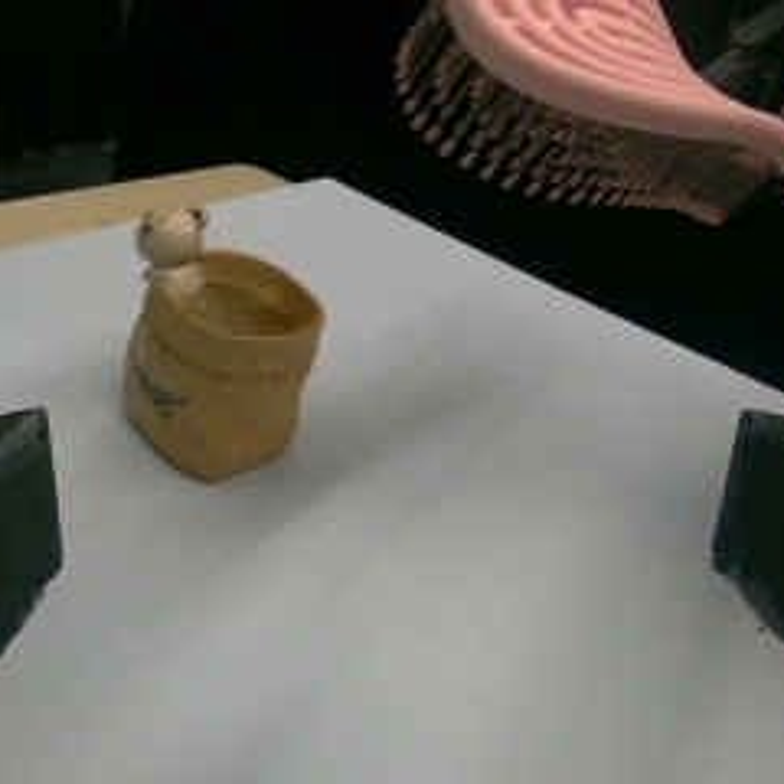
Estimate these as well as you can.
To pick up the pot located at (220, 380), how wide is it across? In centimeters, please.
7.9 cm

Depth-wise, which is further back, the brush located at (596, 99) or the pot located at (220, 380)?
The pot

